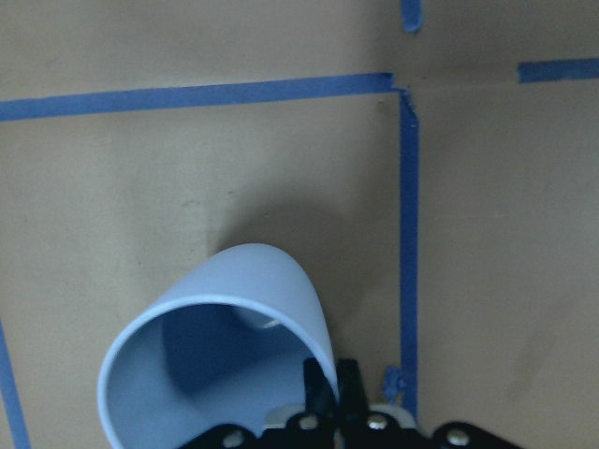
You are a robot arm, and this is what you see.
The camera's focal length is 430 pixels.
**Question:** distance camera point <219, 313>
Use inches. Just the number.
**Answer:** 9.0

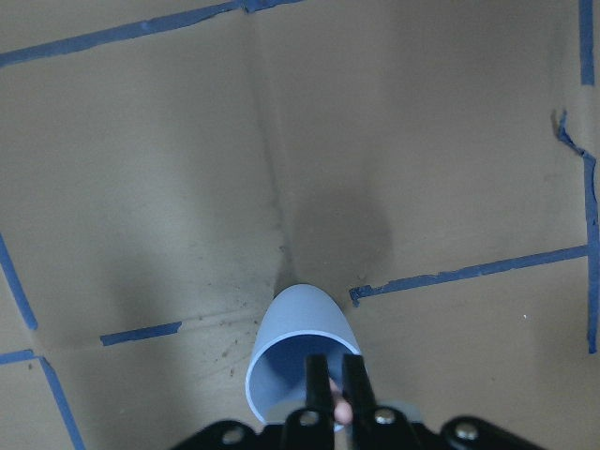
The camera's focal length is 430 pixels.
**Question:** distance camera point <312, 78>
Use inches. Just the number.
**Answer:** 12.8

